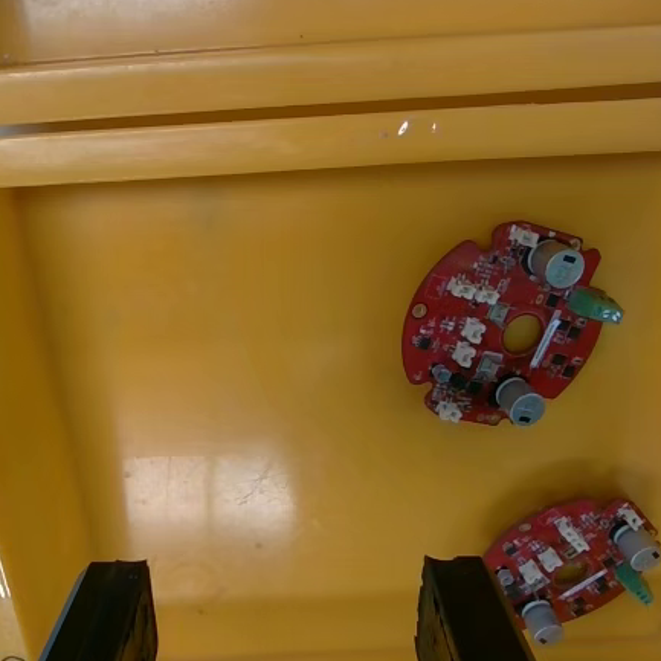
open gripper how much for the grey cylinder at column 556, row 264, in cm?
About 2.0cm.

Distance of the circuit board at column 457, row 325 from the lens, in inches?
Its depth is about 9.8in.

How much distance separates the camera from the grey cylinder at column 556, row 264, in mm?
It's 228mm away.

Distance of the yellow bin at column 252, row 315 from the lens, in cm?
Roughly 26.1cm.

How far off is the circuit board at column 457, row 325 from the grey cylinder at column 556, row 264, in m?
Best guess: 0.045m.

